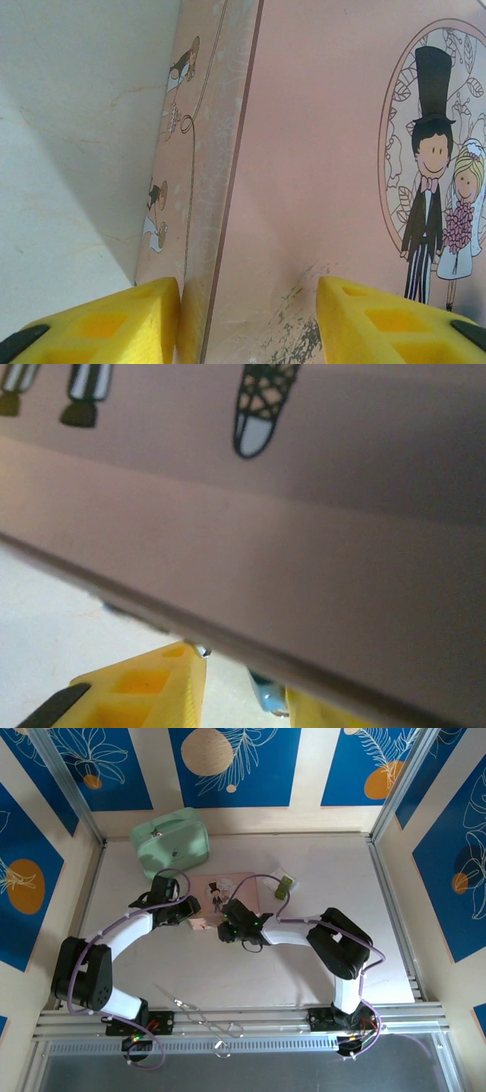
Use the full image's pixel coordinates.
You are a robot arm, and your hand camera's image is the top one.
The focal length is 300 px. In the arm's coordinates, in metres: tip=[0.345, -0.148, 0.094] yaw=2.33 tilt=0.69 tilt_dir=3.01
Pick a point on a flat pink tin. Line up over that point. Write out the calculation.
Flat pink tin: pixel (319, 153)
Spot straight below the gripper: (248, 292)
Gap right in the image ≈ 0.018 m
Gap up in the image ≈ 0.044 m
Image right, in the arm's axes = (cos(yaw), sin(yaw)) = (cos(2.33), sin(2.33)) = (-0.688, 0.725)
Image up, in the arm's axes = (-sin(yaw), cos(yaw)) = (-0.725, -0.688)
Move = gap right · image right + gap up · image up = 0.018 · (-0.688, 0.725) + 0.044 · (-0.725, -0.688) = (-0.044, -0.017) m
Target = tip + move = (0.345, -0.148) + (-0.044, -0.017) = (0.301, -0.165) m
Length of the move = √((-0.044)² + (-0.017)²) = 0.047 m
Lined up before the move (within 0.02 m)? 0.047 ≥ 0.02, so no
